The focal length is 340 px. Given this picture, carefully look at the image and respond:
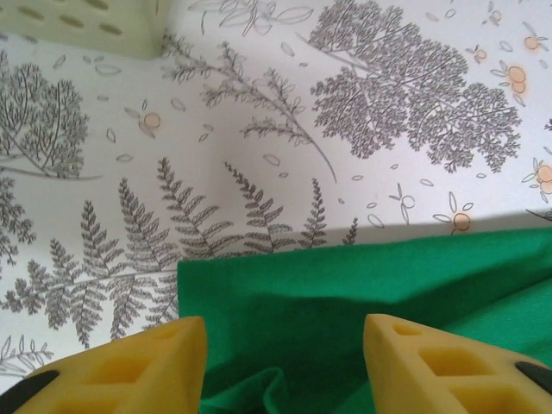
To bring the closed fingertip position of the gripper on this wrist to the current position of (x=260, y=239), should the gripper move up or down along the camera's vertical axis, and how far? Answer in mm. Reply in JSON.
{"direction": "up", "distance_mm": 20}

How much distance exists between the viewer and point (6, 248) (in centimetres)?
14.0

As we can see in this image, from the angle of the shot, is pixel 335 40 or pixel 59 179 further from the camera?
pixel 335 40

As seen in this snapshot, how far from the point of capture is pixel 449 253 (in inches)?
6.28

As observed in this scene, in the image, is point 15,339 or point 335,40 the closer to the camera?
point 15,339

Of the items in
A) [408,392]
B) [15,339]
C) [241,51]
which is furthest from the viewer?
[241,51]

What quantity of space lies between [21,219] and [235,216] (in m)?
0.091

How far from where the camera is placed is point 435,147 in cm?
17.9

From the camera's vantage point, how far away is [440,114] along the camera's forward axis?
18.2 centimetres

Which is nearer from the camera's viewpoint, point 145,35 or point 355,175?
point 145,35

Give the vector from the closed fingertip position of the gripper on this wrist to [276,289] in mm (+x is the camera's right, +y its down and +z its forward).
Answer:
(-3, 0, 48)

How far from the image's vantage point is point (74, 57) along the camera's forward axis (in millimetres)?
155

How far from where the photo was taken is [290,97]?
169 mm

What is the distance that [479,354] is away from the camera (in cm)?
6.7

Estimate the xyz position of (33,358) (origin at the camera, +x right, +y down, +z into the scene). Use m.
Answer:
(-0.101, 0.062, 0.136)

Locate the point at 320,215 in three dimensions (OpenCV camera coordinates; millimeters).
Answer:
(20, 4, 163)

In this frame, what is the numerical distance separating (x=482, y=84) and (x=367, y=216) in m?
0.105

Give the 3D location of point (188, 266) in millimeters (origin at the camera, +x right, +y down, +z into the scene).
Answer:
(-38, 25, 141)

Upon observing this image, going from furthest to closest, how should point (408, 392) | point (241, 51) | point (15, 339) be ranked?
point (241, 51)
point (15, 339)
point (408, 392)

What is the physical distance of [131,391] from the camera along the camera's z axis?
5.8cm

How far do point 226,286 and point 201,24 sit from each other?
0.129m

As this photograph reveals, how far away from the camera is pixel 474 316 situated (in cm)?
15.6

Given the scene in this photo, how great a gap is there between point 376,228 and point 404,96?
74 mm

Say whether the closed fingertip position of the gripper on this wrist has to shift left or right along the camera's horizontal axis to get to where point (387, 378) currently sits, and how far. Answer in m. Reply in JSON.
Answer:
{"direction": "right", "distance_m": 0.023}

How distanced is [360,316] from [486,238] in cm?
7.6

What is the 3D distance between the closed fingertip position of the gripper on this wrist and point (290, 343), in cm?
5.6

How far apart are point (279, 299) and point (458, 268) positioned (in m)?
0.088
